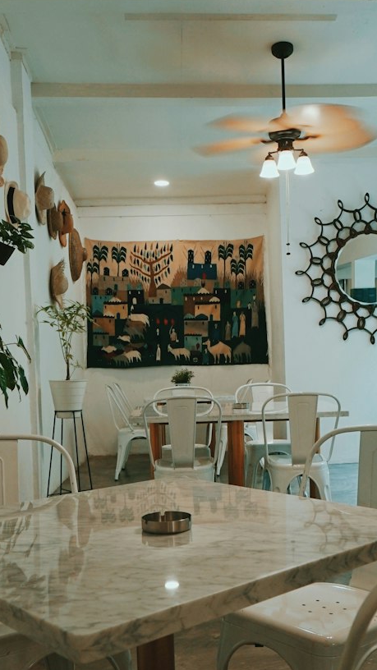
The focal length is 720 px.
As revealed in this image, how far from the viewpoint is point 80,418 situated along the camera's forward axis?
672cm

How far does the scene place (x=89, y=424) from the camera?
7310 millimetres

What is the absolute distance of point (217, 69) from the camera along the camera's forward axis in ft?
15.7

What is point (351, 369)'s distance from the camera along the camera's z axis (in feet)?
20.7

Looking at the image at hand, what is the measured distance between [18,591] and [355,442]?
5.79m

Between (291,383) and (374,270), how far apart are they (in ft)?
4.00

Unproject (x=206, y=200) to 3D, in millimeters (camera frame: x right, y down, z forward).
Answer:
(188, -1400, 7515)

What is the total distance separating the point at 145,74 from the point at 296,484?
286 centimetres

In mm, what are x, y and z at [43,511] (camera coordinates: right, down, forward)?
(-309, 376, 1560)

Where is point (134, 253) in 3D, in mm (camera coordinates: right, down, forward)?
(-558, -845, 7453)

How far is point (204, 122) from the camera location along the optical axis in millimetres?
5544

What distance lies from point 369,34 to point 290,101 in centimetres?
89

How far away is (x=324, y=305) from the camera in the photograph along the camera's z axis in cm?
636

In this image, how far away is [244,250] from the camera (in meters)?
7.47

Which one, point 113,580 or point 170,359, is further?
point 170,359

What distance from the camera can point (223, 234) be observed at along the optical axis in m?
7.53

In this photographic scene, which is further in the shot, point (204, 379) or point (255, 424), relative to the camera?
point (204, 379)

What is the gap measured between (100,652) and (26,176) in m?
4.17

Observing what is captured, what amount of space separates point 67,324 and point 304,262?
7.29 ft

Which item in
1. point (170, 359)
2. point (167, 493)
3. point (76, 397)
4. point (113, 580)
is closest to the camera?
point (113, 580)

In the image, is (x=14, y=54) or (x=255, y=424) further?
(x=255, y=424)

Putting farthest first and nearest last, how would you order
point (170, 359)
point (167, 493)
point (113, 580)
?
1. point (170, 359)
2. point (167, 493)
3. point (113, 580)

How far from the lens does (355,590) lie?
1.74m
